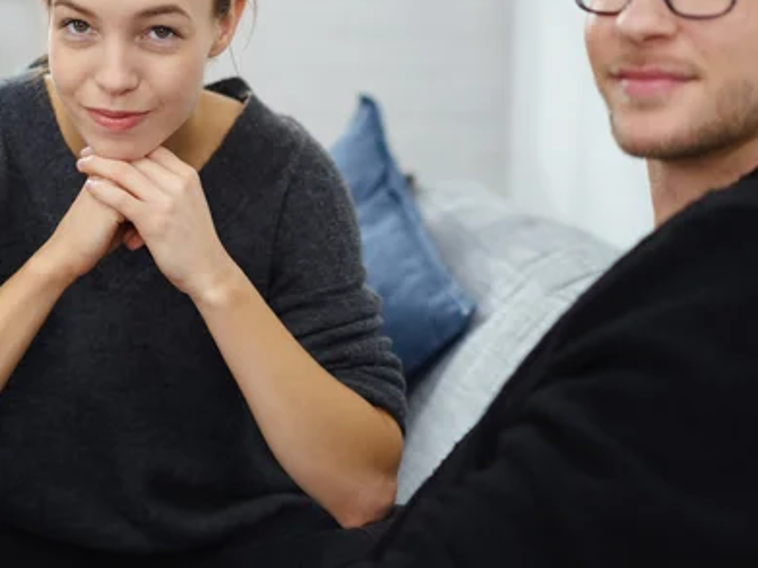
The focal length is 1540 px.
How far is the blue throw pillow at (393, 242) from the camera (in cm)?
213.7
